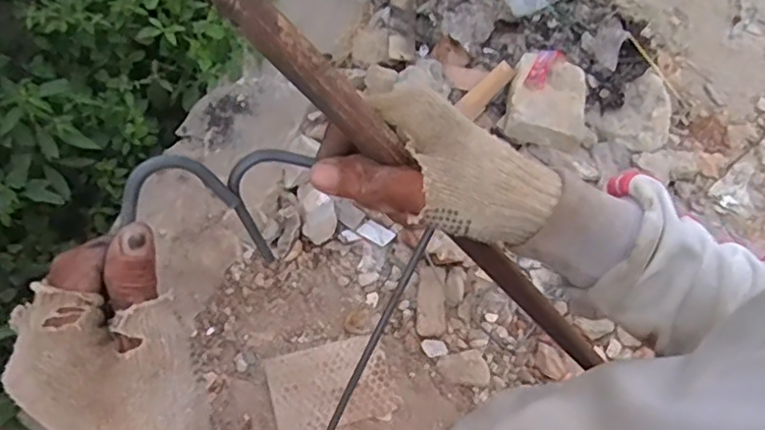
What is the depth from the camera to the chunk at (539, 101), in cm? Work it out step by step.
Opposite edges: (544, 50), (544, 146)
Actual size across the line of sight ≈ 25.8 cm
Size in pixels = 146 - 50 = 96 px
Focal length ≈ 610 px
Depth = focal length × actual size / size in pixels = 610 × 25.8 / 96 = 163.9 cm
